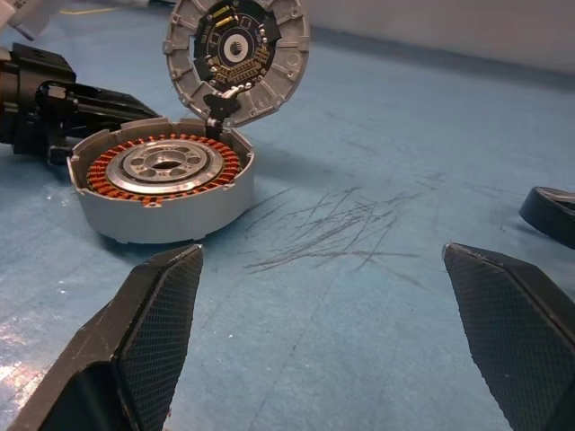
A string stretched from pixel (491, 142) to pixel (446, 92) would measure 128 mm.
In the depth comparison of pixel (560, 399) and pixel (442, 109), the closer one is pixel (560, 399).
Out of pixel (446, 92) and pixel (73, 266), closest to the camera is pixel (73, 266).
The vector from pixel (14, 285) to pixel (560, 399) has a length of 195 mm.
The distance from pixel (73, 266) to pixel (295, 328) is 111 mm.
